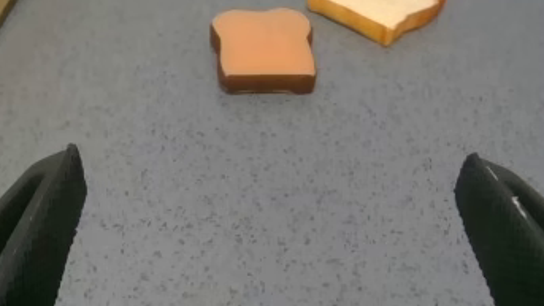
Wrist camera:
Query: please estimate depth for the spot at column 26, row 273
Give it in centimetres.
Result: 8.4 cm
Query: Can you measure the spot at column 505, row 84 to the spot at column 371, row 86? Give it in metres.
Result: 0.123 m
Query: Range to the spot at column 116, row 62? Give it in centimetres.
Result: 47.5 cm
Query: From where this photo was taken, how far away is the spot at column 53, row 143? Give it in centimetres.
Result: 38.4 cm
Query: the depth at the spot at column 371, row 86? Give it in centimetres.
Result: 46.8 cm
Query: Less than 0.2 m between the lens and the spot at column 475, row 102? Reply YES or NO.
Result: NO
